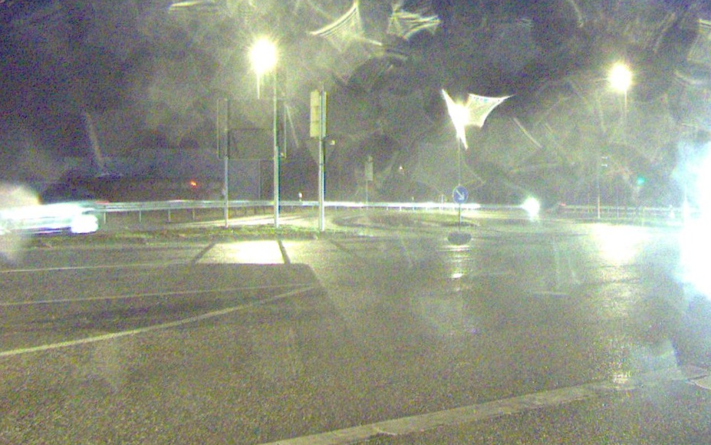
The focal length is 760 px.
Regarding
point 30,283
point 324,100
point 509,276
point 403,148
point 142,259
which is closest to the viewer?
point 30,283

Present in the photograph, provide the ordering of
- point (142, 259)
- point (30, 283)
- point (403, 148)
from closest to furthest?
1. point (30, 283)
2. point (142, 259)
3. point (403, 148)

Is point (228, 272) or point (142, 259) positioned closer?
point (228, 272)

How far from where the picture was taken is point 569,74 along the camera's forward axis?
34.8 meters

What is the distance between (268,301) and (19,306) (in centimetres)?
260

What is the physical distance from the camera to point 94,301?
27.0ft

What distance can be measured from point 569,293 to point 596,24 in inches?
1075

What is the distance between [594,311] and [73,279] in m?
6.34

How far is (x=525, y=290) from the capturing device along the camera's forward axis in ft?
31.4

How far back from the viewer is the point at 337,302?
8.62m

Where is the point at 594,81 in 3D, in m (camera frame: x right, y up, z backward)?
(10.93, 6.22, -34.32)

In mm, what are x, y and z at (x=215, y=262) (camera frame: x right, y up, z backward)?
(-2209, -592, -11969)

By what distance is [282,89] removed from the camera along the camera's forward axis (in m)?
19.7

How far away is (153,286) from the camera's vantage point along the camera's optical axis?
9.24m

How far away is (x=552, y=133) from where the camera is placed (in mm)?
35025

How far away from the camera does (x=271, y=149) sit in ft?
64.6

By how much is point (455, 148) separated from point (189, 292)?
57.4 feet

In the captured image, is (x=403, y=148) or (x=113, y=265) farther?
(x=403, y=148)

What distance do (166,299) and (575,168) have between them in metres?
29.3

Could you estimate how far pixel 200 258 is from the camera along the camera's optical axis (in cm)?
1255

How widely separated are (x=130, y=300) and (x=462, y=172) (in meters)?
18.2

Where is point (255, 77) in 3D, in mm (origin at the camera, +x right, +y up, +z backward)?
(-2601, 3596, -19338)

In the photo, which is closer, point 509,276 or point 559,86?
point 509,276
